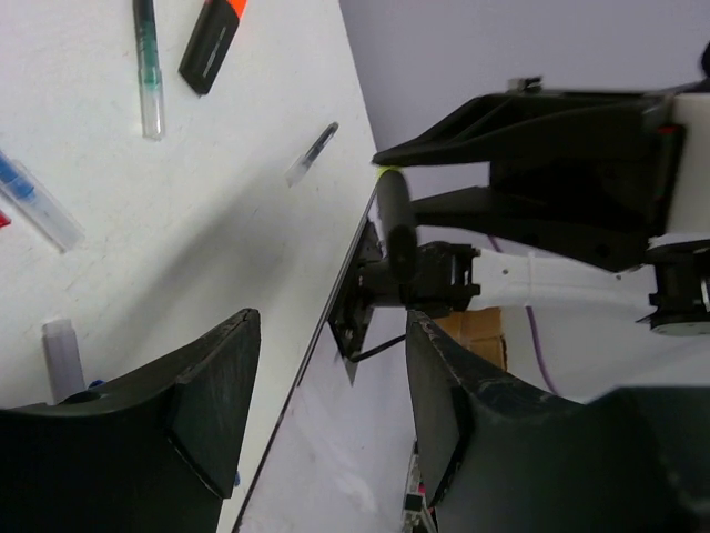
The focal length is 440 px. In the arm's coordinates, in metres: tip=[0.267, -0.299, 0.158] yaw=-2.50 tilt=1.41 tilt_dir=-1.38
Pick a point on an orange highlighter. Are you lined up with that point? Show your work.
Orange highlighter: at (220, 19)
Where the gripper would land if lowered straight down: (52, 328)
Offset right in the picture ≈ 0.077 m
Offset up in the picture ≈ 0.223 m
Picture right, in the arm's axes = (cos(yaw), sin(yaw)) = (cos(-2.50), sin(-2.50)) = (-0.801, -0.598)
Picture up, in the arm's axes = (-sin(yaw), cos(yaw)) = (0.598, -0.801)
Move = offset right · picture right + offset up · picture up = 0.077 · (-0.801, -0.598) + 0.223 · (0.598, -0.801) = (0.072, -0.225) m
Target = tip + move = (0.267, -0.299) + (0.072, -0.225) = (0.339, -0.524) m
Length of the move = √(0.072² + (-0.225)²) = 0.236 m
Lined up (within 0.02 m)? 0.236 ≥ 0.02, so no
